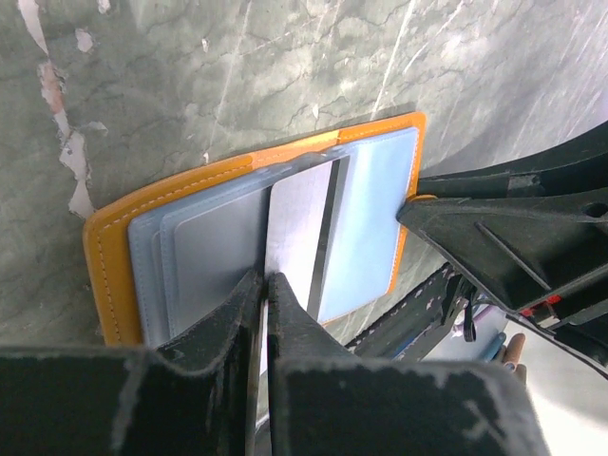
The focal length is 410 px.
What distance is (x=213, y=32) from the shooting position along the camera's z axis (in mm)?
107

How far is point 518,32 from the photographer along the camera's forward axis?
24.7 centimetres

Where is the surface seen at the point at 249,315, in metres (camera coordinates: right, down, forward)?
(-0.014, 0.022, 0.102)

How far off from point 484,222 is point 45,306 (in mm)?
183

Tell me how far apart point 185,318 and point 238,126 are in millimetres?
66

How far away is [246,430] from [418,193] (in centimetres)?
15.9

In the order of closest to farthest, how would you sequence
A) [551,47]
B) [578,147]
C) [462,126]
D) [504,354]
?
[578,147], [462,126], [551,47], [504,354]

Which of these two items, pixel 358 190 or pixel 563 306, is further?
pixel 563 306

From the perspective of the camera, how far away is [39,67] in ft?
0.270

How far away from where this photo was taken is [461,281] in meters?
0.370

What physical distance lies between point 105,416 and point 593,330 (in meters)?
0.407

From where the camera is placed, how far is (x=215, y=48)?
110 mm

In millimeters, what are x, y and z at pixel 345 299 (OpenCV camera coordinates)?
(21, 37, 214)

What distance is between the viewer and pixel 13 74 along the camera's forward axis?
0.261ft

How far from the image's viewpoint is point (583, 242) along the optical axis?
0.642ft

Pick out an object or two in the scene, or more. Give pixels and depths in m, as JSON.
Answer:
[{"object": "pale credit card", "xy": [299, 228], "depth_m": 0.160}]

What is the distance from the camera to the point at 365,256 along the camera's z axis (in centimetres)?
20.8

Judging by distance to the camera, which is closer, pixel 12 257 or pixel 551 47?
pixel 12 257
